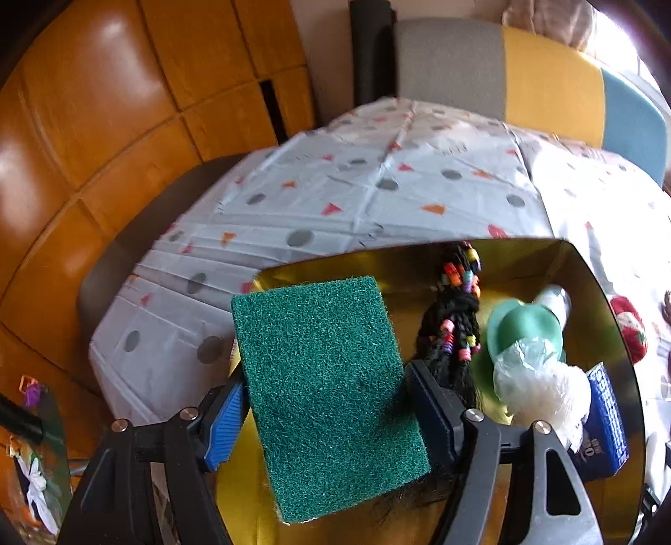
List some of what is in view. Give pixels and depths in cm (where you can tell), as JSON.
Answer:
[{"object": "green scouring sponge", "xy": [323, 385], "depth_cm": 9.7}, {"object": "black beaded braid", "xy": [455, 318], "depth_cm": 14.7}, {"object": "white plastic-wrapped ball", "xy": [541, 390], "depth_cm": 9.0}, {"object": "gold-lined box", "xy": [591, 318]}]

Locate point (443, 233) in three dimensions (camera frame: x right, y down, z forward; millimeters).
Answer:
(118, -62, 245)

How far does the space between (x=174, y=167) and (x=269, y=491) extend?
0.808m

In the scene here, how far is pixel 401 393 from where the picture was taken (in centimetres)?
9.9

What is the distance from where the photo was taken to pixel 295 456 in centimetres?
8.4

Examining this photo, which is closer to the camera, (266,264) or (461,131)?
(266,264)

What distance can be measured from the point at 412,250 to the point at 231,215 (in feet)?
0.930

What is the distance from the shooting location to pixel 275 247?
11.23 inches

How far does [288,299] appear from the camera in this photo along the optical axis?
0.362 ft

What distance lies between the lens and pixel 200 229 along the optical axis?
1.148 ft

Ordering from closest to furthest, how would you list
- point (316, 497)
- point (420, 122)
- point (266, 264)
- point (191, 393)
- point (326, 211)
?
point (316, 497) < point (191, 393) < point (266, 264) < point (326, 211) < point (420, 122)

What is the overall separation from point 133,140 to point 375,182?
650 mm

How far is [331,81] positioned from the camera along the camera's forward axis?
3.099 ft

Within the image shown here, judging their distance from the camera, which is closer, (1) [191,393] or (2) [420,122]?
(1) [191,393]

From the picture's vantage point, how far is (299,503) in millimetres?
76

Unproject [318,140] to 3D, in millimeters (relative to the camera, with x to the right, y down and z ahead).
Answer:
(-24, -324, 479)

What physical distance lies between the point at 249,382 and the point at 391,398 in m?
0.057

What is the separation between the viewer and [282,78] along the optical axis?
0.786 meters
